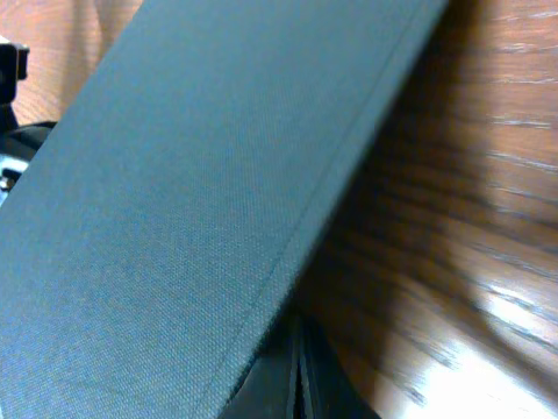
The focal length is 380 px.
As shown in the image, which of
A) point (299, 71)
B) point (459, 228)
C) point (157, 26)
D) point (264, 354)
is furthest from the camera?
point (157, 26)

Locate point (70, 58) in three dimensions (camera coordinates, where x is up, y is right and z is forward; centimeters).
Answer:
(13.8, -19.1, 35.2)

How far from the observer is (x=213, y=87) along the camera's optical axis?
137 mm

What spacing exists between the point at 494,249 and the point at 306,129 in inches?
2.23

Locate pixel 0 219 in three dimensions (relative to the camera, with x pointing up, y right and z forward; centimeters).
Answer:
(-0.5, -13.7, 19.1)

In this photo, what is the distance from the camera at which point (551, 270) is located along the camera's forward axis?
3.15 inches

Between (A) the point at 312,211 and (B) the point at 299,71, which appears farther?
(B) the point at 299,71

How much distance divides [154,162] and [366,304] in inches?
3.45

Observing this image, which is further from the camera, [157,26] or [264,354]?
[157,26]

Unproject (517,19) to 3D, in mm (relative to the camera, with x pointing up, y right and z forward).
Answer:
(44, 56, 84)

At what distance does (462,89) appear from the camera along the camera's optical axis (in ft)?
0.308

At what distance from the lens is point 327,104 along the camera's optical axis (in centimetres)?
10.3

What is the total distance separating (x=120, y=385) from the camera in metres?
0.097

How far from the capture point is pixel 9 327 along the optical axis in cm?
13.7

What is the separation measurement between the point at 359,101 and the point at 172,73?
0.309 ft

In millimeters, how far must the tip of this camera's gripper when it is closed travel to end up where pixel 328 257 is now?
39

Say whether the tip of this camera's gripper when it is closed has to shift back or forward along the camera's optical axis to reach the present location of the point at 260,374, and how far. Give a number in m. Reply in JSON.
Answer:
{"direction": "back", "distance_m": 0.031}

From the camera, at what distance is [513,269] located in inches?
3.38

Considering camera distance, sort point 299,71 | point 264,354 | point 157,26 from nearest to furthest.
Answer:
point 264,354, point 299,71, point 157,26

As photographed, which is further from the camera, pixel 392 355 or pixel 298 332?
pixel 392 355

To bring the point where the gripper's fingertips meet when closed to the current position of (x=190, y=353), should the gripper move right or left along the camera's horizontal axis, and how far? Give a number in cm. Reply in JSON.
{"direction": "left", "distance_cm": 2.5}

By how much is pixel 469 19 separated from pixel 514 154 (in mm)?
37

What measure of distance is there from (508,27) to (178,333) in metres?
0.109

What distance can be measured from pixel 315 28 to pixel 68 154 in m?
0.132

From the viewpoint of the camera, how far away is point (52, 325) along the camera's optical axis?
0.124 metres

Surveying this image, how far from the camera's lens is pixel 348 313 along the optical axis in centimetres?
12.1

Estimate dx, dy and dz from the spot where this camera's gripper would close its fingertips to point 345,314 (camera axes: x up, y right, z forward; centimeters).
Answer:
(0.0, 1.8, 2.7)
